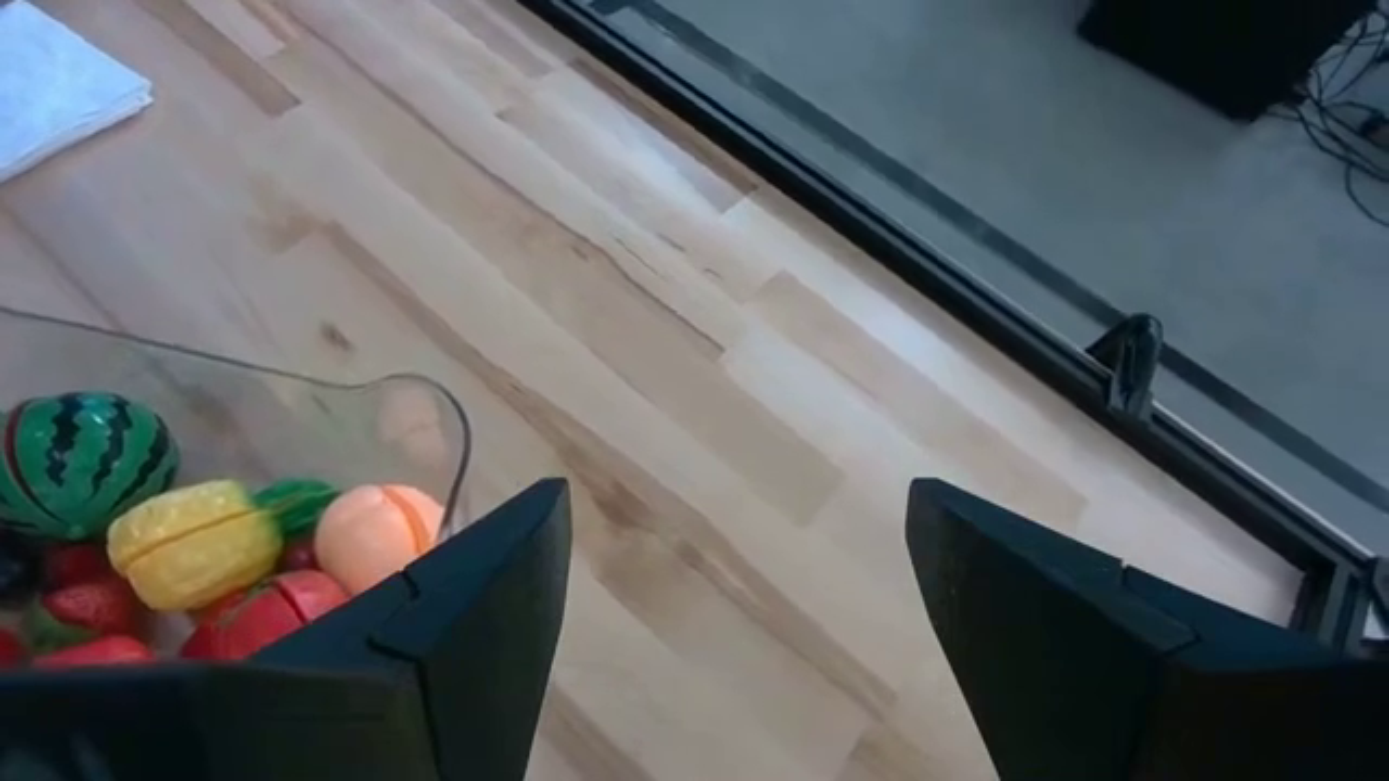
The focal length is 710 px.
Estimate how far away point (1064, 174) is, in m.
1.94
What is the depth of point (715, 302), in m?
0.43
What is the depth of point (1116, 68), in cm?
223.8
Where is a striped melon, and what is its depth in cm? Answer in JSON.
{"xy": [81, 452], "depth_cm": 26.8}
